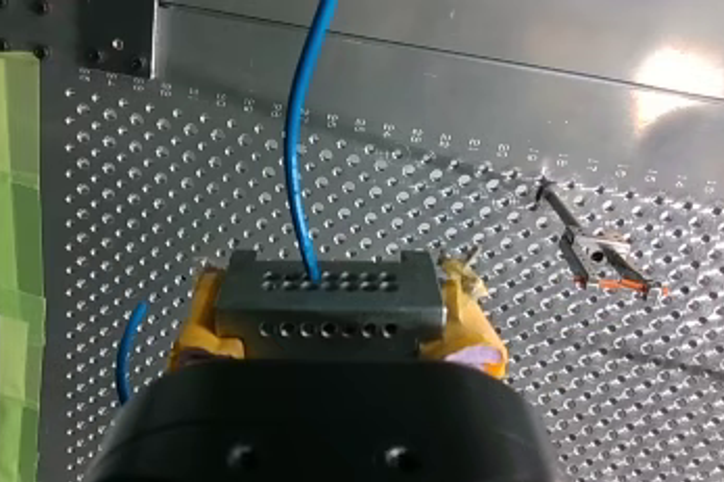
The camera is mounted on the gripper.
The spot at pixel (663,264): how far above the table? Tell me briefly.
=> It's 0.0 inches up.
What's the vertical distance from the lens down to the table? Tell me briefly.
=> It's 17.4 inches up.
